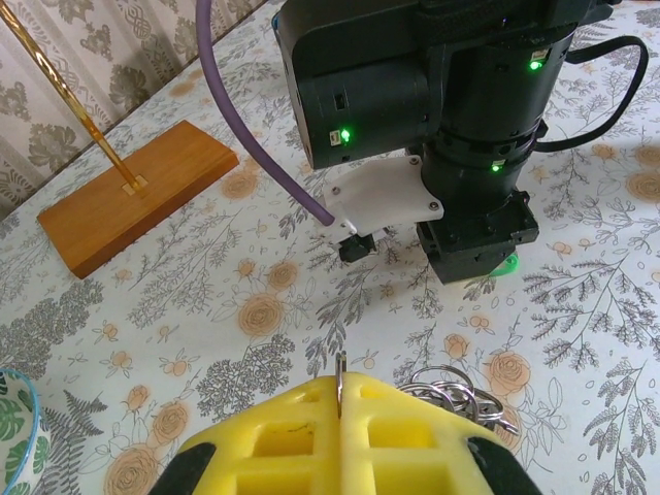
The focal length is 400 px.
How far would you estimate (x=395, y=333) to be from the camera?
1.028ft

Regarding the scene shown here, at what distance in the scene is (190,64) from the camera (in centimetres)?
68.1

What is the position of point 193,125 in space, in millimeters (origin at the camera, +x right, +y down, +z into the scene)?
(-180, -158, 513)

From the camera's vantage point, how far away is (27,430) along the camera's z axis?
30.8cm

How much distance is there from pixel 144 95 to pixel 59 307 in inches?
14.96

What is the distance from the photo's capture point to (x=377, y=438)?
73 mm

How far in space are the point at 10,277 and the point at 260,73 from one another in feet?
1.360

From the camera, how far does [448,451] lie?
2.37 inches

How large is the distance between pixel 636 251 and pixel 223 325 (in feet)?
1.129

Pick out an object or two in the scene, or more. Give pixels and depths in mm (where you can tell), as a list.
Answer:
- floral tablecloth (258, 309): 349 mm
- keyring (452, 395)

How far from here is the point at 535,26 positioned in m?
0.156

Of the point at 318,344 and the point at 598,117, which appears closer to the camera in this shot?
the point at 318,344

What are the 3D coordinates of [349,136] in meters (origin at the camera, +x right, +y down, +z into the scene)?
(0.007, -0.047, 0.170)

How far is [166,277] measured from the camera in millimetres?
391

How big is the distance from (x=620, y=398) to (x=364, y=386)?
259 millimetres

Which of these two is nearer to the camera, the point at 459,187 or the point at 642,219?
the point at 459,187

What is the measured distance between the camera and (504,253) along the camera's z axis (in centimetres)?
24.8

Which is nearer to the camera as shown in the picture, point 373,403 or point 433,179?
point 373,403
